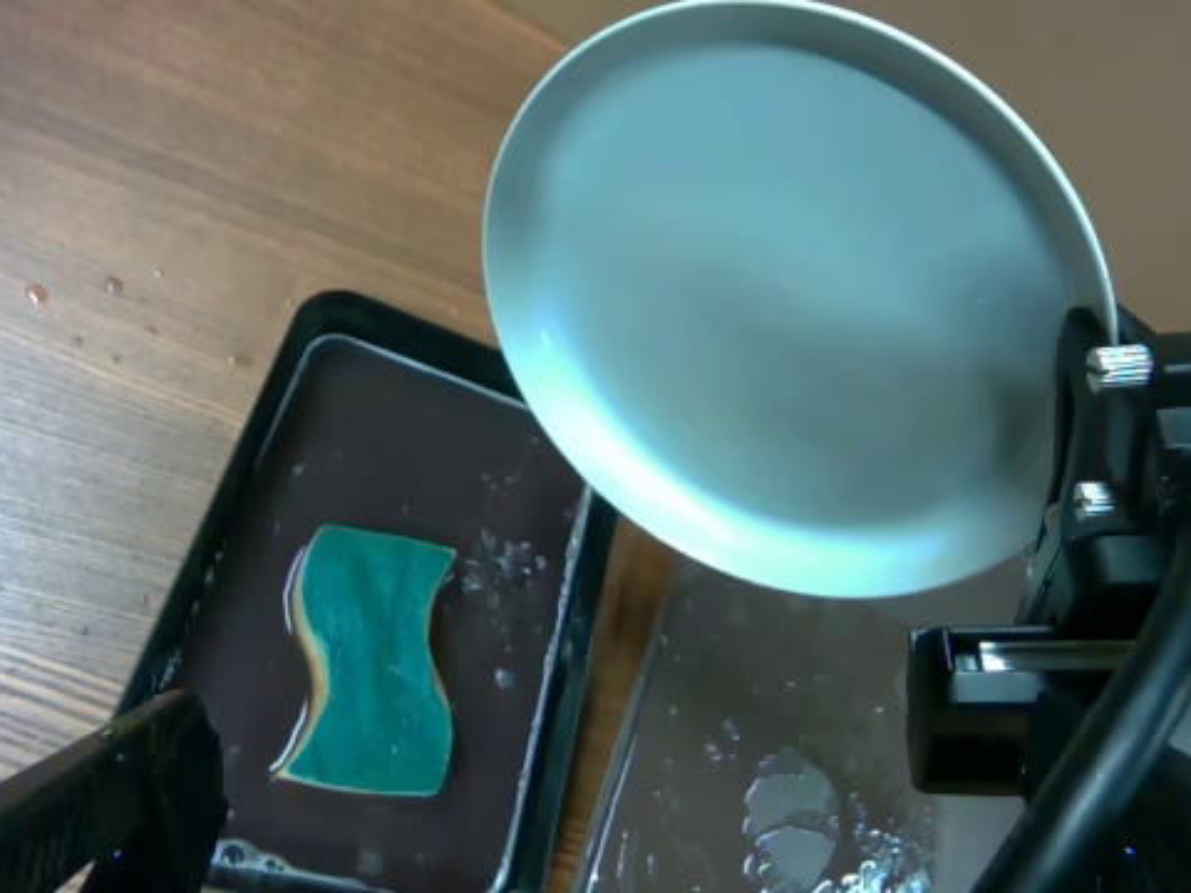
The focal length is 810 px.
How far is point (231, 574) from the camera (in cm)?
37.4
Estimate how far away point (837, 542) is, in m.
0.269
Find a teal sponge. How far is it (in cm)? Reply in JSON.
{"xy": [375, 658], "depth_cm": 36.4}
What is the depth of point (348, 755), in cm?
35.2
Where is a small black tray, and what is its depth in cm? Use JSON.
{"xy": [234, 497], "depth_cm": 37.8}
